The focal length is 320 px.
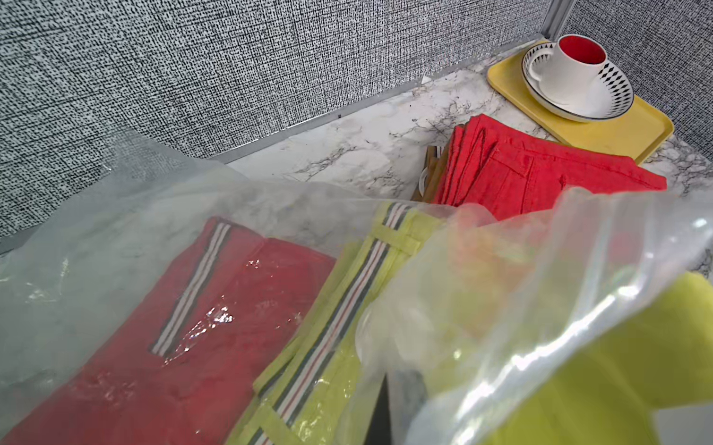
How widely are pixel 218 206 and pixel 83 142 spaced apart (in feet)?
0.540

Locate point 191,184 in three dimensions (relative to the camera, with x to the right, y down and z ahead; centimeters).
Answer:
(-21.5, -4.9, 44.7)

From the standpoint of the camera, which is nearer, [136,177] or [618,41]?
[136,177]

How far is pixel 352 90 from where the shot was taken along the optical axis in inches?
21.65

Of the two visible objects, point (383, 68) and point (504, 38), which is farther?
point (504, 38)

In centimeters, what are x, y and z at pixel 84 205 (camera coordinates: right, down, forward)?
(-34.9, -2.3, 45.7)

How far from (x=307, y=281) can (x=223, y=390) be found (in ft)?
0.332

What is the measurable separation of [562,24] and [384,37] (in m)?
0.483

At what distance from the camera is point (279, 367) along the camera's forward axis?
233mm

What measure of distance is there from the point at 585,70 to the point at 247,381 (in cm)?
61.3

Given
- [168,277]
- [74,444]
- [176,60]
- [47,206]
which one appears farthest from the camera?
[47,206]

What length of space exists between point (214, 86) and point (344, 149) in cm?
19.1

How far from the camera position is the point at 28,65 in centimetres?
34.5

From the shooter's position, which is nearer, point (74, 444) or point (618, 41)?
point (74, 444)

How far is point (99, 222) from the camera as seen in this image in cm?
42.9

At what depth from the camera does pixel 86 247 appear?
0.415 metres

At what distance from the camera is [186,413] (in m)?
0.264

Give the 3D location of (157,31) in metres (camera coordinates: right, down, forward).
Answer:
(-0.220, -0.202, 0.372)

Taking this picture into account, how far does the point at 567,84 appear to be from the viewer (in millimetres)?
491

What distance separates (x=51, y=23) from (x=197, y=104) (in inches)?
5.70

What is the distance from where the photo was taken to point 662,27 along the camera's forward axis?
504 mm

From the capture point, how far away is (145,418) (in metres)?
0.260

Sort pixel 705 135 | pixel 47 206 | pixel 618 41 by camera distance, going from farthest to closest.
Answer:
pixel 618 41
pixel 705 135
pixel 47 206
